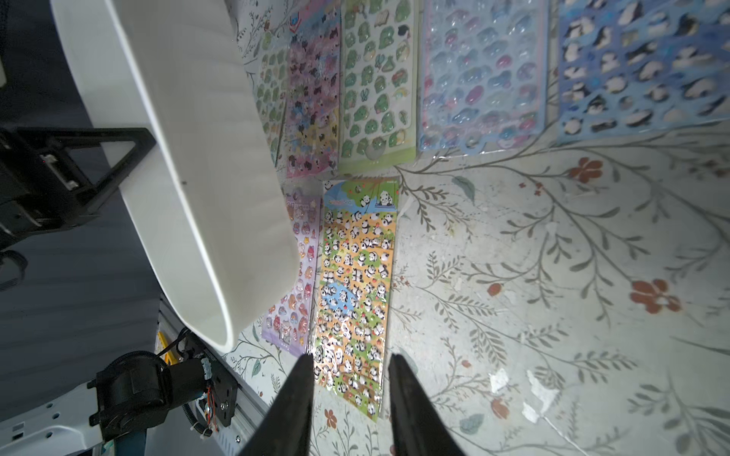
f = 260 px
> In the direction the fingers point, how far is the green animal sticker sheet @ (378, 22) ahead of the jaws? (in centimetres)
Approximately 27.1 centimetres.
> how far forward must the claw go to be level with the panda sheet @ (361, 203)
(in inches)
Approximately 7.6 inches.
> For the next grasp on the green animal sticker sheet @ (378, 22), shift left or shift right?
Right.
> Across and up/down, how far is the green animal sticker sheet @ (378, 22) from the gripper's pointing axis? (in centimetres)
Right by 2.4 centimetres, up by 14.5 centimetres.
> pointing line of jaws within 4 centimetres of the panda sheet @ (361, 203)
Yes.
